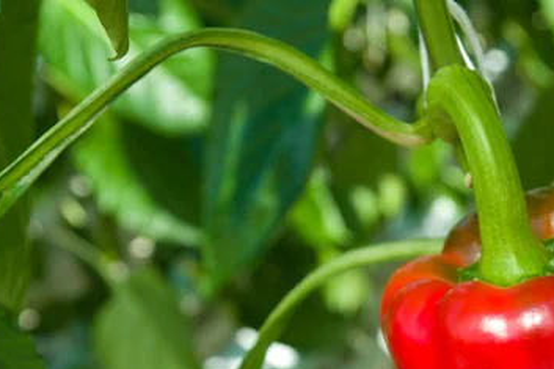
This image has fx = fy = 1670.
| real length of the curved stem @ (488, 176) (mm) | 52 |
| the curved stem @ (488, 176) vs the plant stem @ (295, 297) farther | plant stem |
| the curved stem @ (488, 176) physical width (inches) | 0.4 |
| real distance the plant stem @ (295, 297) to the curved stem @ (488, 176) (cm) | 9.8 |
